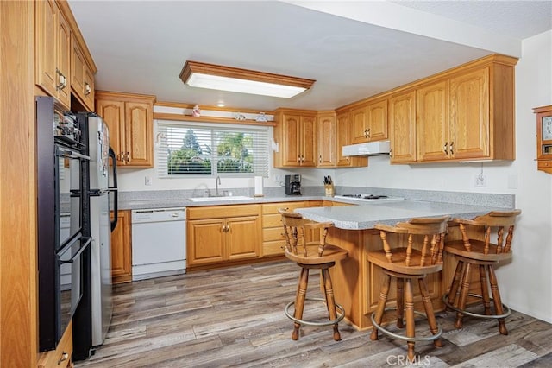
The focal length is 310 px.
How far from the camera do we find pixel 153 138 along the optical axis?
13.7ft

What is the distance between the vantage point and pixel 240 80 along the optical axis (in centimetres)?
290

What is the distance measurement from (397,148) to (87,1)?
3154 mm

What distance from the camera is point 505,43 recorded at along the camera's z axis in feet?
8.35

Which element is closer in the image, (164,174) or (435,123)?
(435,123)

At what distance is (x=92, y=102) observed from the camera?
2.96 meters

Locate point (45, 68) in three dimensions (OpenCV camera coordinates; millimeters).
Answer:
(-1093, -546, 1458)

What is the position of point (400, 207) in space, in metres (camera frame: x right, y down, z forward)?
(1.18, 0.22, 2.91)

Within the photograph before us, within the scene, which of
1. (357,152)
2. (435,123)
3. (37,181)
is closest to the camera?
(37,181)

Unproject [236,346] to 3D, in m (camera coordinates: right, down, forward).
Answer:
(-0.28, 1.15, 2.18)

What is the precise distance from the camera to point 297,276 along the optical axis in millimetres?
3625

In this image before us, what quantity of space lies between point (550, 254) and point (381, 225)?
161 cm

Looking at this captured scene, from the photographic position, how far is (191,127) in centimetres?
443

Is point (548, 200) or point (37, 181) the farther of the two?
point (548, 200)

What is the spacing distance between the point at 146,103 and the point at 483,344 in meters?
4.05

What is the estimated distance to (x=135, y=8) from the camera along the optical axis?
1794mm

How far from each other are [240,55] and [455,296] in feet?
8.70

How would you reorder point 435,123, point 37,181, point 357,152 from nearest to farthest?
point 37,181
point 435,123
point 357,152

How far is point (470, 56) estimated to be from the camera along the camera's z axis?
8.50 ft

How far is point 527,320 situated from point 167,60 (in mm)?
3667

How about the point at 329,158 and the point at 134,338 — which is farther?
the point at 329,158

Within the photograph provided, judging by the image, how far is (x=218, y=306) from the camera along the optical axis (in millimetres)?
2850

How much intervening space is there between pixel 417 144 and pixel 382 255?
65.1 inches
